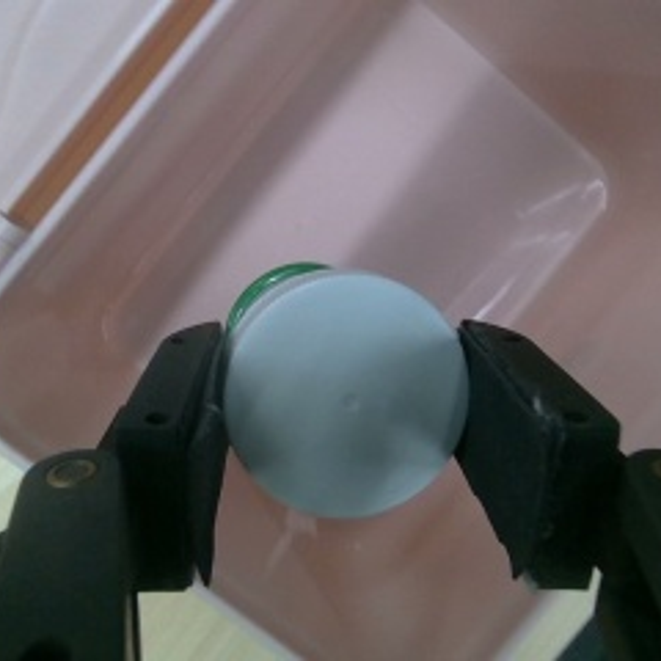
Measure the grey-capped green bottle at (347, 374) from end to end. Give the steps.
Real span ≈ 3.9 cm
Endpoints: (338, 515), (354, 270)
Apparent span = √((354 - 338)² + (515 - 270)²) = 246 px
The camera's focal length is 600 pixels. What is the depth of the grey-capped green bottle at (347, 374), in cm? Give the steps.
Depth = focal length × real span / apparent span = 600 × 3.9 / 246 = 9.5 cm
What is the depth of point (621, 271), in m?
0.23
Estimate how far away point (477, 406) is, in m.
0.09
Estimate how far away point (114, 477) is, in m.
0.07
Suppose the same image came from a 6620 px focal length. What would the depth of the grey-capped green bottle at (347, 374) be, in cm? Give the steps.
Depth = focal length × real span / apparent span = 6620 × 3.9 / 246 = 105.0 cm
